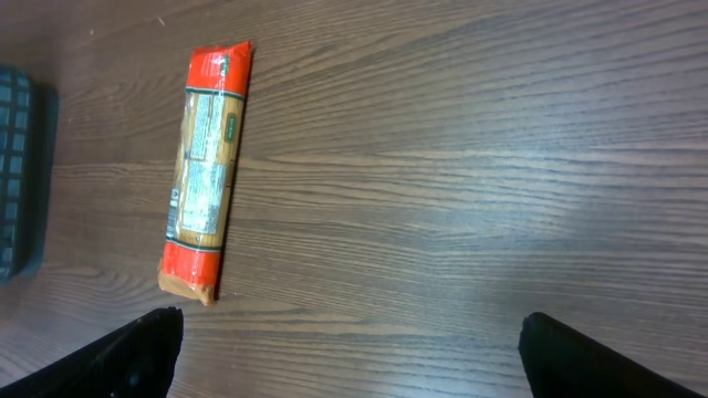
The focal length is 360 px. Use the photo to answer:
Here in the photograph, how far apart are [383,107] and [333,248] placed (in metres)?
0.151

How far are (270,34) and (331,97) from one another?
12.2 centimetres

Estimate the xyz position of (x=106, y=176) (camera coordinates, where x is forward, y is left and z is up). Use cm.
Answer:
(54.7, 37.5, 3.2)

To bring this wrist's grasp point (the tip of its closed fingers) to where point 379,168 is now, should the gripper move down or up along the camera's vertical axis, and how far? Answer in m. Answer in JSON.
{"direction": "up", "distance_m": 0.063}

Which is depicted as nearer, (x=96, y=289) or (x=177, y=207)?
(x=177, y=207)

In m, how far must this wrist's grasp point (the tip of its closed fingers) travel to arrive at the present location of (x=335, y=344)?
0.293

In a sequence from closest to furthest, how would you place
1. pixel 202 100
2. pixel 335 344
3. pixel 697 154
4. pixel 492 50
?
pixel 697 154, pixel 492 50, pixel 335 344, pixel 202 100

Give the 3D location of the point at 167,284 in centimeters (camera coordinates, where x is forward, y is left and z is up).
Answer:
(44.4, 22.8, -10.9)

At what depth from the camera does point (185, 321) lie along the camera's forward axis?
17.98 inches

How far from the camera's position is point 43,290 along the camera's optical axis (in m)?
0.605

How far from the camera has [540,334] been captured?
0.281 ft

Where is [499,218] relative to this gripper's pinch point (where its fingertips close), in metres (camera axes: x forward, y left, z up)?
(0.210, -0.127, 0.017)

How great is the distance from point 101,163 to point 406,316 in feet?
1.711

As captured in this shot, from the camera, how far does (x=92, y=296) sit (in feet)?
1.791

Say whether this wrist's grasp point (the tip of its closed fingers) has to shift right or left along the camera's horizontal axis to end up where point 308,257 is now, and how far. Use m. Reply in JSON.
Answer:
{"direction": "left", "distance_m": 0.046}

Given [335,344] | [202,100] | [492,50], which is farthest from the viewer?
[202,100]

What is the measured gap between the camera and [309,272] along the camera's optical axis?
38.3 cm

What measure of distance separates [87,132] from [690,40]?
2.440ft

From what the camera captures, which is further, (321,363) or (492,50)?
(321,363)

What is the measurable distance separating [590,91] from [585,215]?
9.8cm

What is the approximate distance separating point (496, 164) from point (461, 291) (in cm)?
11.5

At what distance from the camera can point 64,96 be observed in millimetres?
614

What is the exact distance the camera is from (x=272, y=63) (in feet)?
1.384

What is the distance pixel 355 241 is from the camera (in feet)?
1.187

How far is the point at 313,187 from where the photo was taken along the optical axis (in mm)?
386

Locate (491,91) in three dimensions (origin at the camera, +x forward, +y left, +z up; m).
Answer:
(0.314, -0.124, 0.093)

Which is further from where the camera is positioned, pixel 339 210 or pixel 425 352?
pixel 339 210
